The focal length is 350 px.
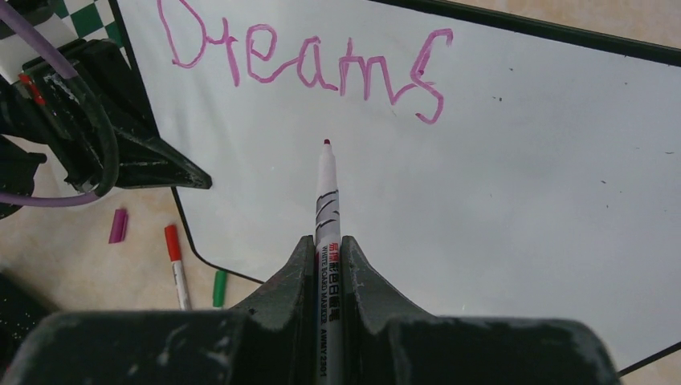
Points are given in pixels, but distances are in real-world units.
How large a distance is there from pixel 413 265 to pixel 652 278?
152mm

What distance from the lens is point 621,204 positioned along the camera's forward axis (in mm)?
188

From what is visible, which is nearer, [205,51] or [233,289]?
[205,51]

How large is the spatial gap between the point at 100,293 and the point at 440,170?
1.396 ft

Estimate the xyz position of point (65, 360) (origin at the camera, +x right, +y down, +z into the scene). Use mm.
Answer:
(-25, 15, 32)

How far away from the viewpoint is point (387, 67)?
0.575 ft

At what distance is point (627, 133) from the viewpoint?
0.162 metres

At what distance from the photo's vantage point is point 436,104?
7.12 inches

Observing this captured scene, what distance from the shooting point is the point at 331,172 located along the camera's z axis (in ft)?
0.514

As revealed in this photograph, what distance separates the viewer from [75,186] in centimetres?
26.4

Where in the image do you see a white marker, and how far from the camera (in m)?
(327, 196), 0.145 m

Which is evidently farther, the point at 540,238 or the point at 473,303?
the point at 473,303

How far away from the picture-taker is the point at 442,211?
0.231 meters

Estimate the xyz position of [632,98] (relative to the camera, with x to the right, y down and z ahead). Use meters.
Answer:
(0.129, -0.043, 0.151)

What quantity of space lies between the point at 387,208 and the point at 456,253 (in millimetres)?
64

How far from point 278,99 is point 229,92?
0.033 m

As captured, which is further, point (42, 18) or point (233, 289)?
point (233, 289)

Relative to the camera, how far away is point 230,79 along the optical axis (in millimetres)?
208
